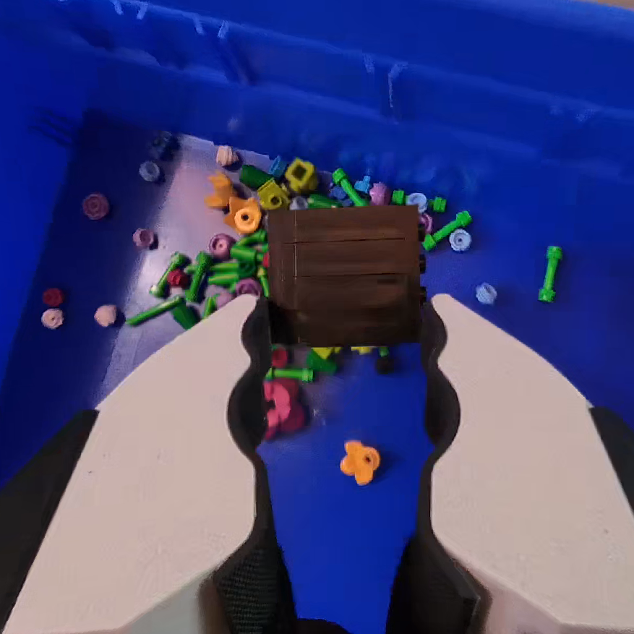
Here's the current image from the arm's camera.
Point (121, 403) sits 10 centimetres from the camera.
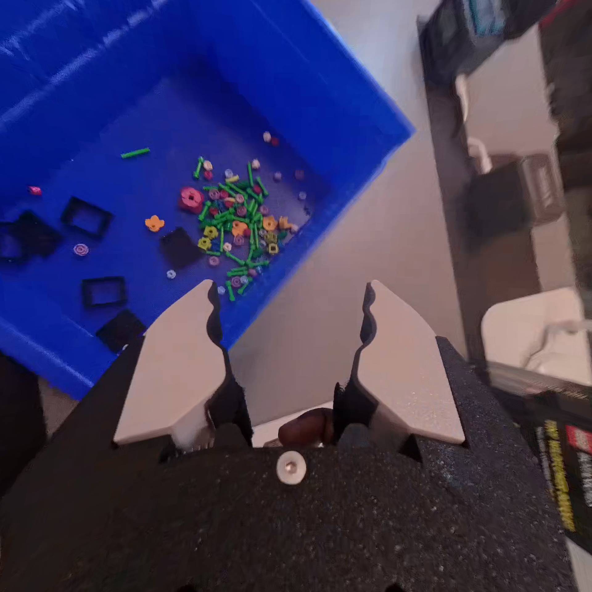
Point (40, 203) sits 21 centimetres from the camera.
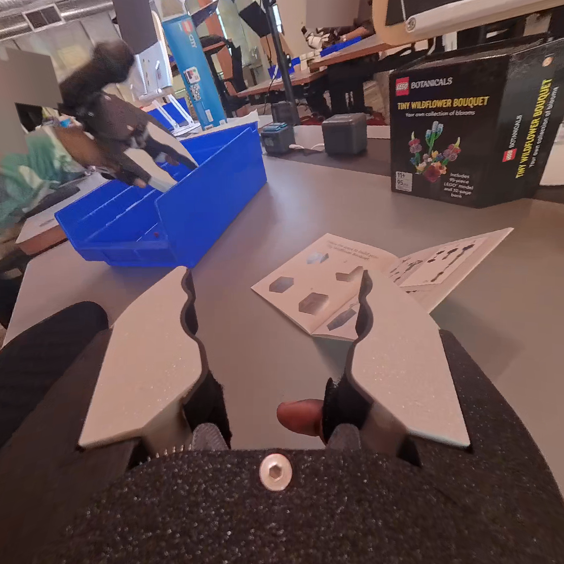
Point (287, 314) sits 25 centimetres from the camera.
